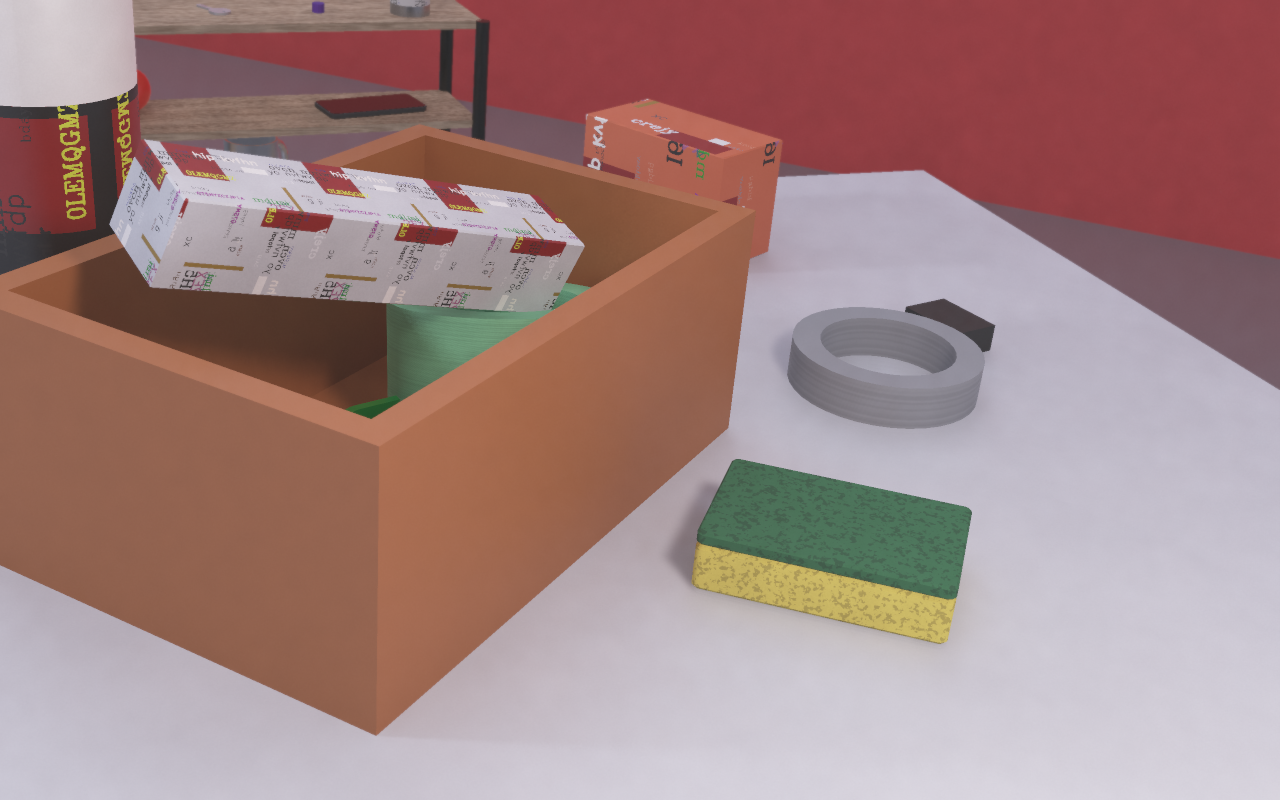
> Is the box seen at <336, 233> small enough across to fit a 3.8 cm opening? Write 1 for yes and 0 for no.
0
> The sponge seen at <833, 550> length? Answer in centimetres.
11.0 cm
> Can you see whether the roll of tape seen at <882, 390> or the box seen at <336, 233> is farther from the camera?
The roll of tape
